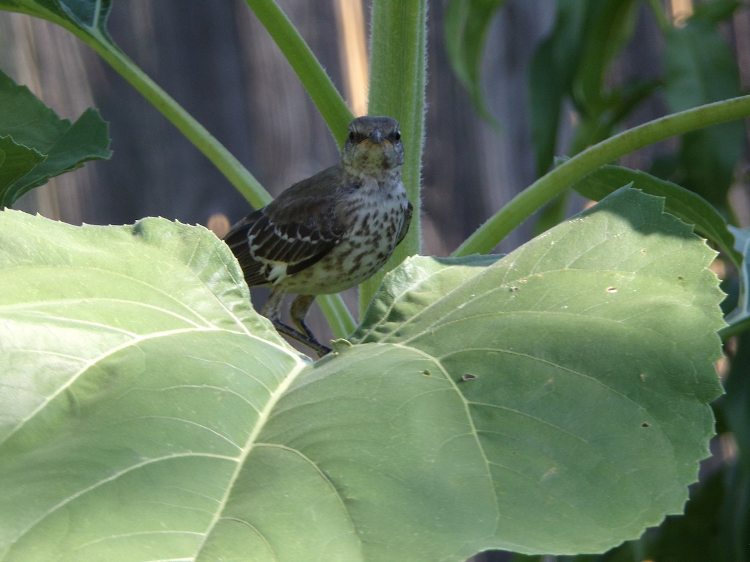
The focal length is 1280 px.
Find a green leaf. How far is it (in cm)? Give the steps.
Location: (577, 369)
Edge pixels: (574, 220), (582, 549)
Apparent span = √((582 − 574)² + (549 − 220)²) = 329 px
Actual span ≈ 14.5 cm
Depth = focal length × actual span ÷ apparent span = 1280 × 14.5 ÷ 329 = 56.4 cm
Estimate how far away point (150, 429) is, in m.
0.529
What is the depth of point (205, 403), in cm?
54.1
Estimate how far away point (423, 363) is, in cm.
56.5
